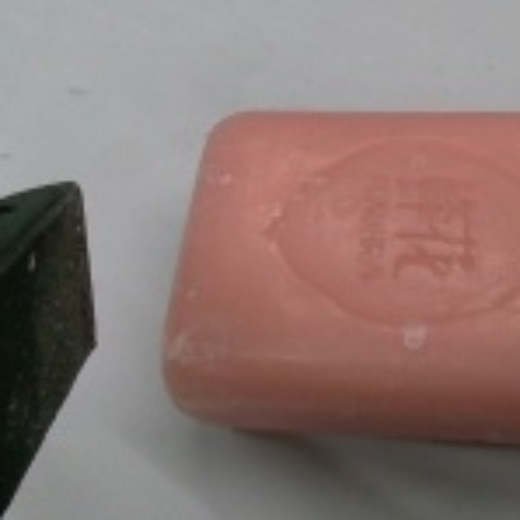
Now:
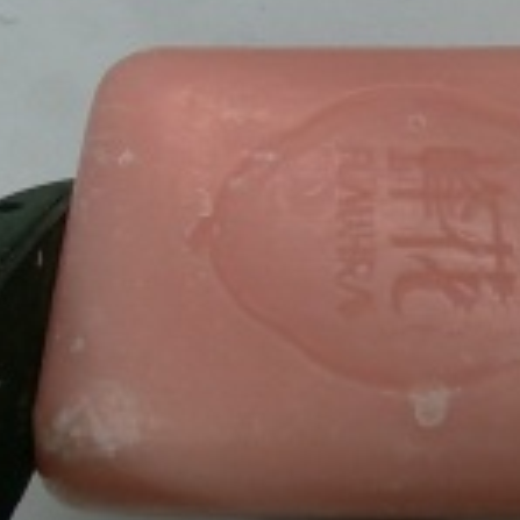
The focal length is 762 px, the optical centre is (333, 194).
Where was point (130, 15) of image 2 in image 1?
[190, 86]
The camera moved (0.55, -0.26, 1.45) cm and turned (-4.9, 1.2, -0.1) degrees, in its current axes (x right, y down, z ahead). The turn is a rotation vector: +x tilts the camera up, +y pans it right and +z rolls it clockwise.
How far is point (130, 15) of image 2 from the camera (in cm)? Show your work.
Match in image 1: (190, 86)
Lens distortion: small
Corrected for the turn = (190, 86) rotated by (4.9, -1.2, 0.1) degrees = (171, 18)
Disparity in x = 171 - 130 = 41 px
Pixels from centre = 171 - 333 = -162 px
Depth = (focal length * move right - pixels from centre * move ahead) / disparity = (762 * 0.55 - (-162) * 1.45) / 41 = (419.1 - (-234.9)) / 41 = 654 / 41 = 16.0 cm
